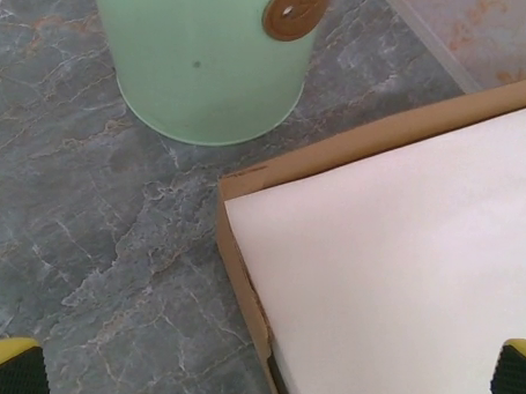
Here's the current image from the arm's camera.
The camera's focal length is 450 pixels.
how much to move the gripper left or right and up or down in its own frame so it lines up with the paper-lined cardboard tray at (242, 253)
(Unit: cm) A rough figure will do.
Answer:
left 1cm, then down 2cm
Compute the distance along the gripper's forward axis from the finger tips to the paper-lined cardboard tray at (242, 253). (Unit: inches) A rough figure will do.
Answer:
3in
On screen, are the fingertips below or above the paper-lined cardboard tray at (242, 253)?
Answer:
below
